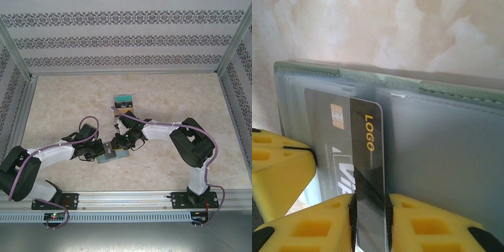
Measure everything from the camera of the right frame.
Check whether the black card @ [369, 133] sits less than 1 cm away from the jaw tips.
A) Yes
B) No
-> B
